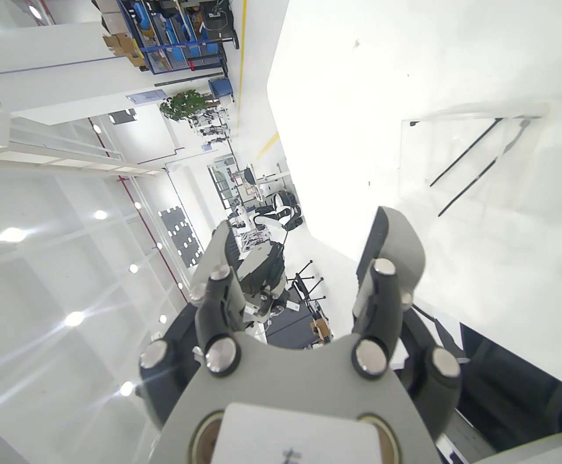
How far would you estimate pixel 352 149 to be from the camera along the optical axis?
0.362 metres

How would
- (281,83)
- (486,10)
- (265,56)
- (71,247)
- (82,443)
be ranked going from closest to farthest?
(486,10), (281,83), (265,56), (82,443), (71,247)

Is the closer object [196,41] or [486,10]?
[486,10]

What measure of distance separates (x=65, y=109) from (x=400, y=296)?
6.045m

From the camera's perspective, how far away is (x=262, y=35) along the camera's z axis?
2.256m

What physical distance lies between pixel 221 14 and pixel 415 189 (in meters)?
4.164

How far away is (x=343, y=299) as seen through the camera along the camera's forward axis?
2961 mm

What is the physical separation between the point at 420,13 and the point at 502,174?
0.563ft

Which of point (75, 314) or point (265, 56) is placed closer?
point (265, 56)

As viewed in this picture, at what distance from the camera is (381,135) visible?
11.31 inches

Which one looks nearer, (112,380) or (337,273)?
(337,273)

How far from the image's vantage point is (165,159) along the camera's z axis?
6080 millimetres

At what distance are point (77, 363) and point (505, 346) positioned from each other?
5.750 meters

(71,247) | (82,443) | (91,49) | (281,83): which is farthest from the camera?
(71,247)

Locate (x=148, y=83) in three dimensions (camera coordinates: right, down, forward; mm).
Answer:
(-3021, -2699, 3966)

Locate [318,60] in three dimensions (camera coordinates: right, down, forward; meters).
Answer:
(0.038, -0.291, 0.365)

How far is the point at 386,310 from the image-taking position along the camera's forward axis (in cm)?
7.1

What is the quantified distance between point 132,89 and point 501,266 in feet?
18.651

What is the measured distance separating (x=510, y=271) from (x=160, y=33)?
17.567 feet

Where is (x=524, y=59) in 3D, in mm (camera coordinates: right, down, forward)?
(164, -114, 140)

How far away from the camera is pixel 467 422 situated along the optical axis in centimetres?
52.8

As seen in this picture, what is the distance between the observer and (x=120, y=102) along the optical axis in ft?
13.362

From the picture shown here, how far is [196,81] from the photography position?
173.83 inches
